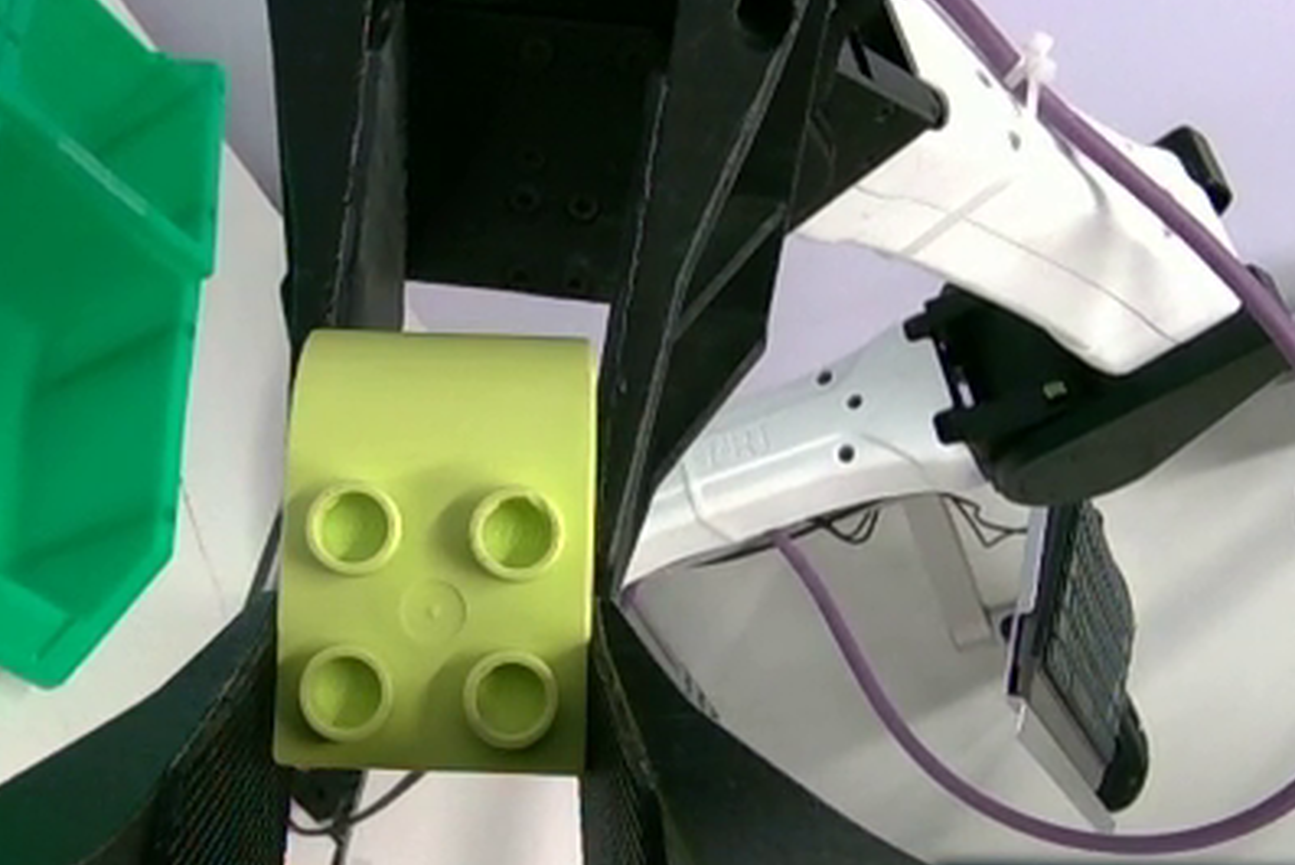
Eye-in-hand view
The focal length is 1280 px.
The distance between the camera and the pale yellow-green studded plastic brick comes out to 12.6 centimetres.
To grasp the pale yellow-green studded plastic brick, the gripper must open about 3.1 centimetres.
